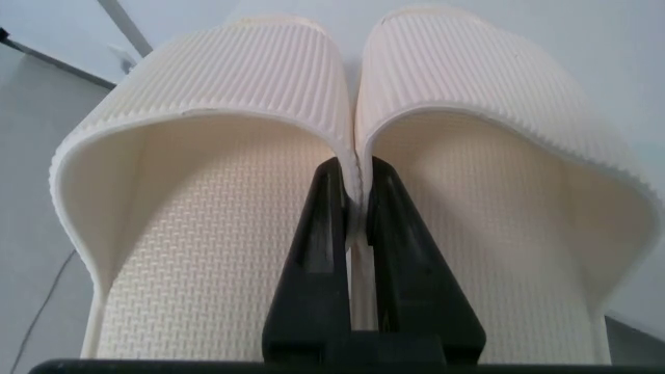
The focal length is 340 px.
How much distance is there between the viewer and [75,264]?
0.956 m

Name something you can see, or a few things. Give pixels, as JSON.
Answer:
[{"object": "cream slippers", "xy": [223, 114]}]

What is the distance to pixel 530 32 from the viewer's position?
10.16 inches

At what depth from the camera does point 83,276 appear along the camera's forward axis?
93.0 centimetres
